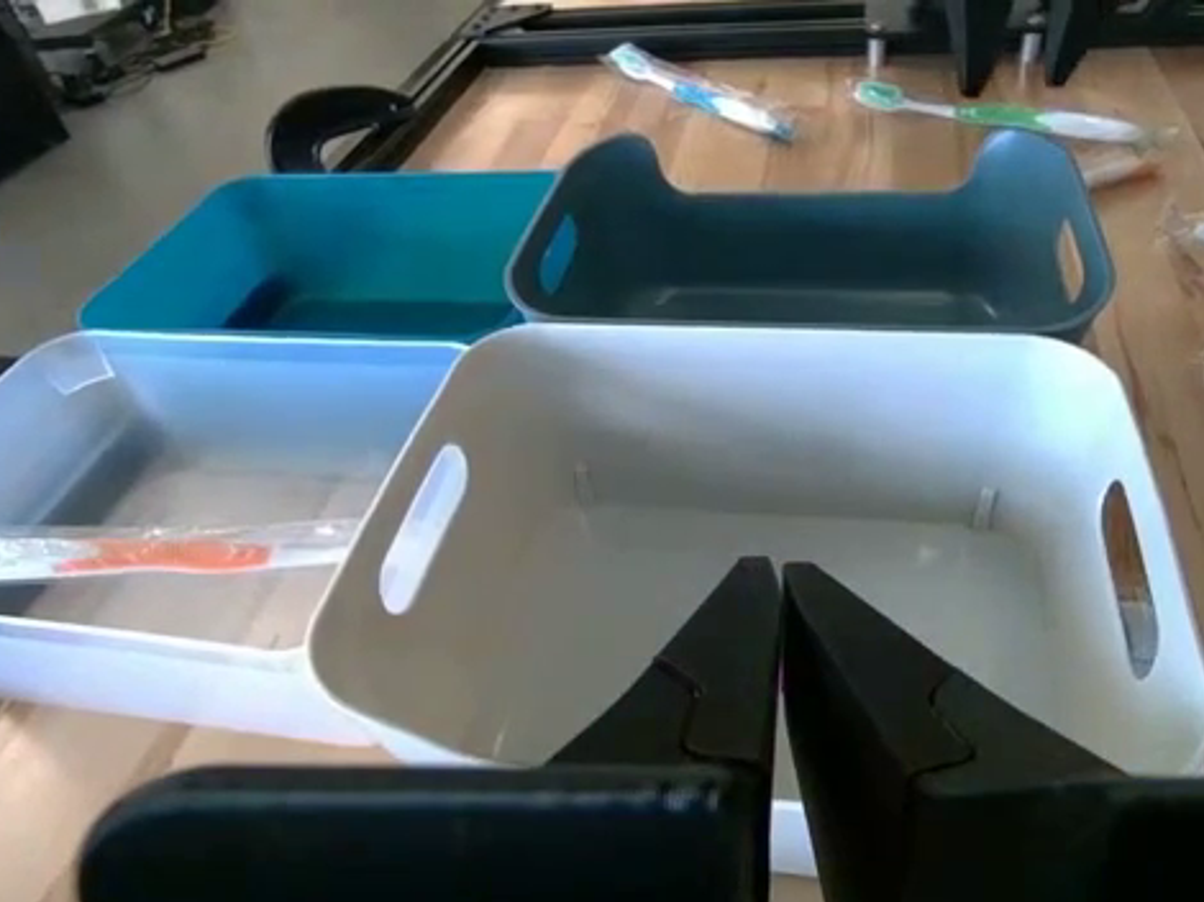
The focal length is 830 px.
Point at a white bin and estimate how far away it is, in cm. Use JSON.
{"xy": [631, 452], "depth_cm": 30.2}
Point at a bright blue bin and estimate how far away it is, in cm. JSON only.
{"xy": [365, 254], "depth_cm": 43.0}
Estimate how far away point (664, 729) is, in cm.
6.4
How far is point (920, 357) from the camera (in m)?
0.25
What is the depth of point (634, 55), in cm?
63.1
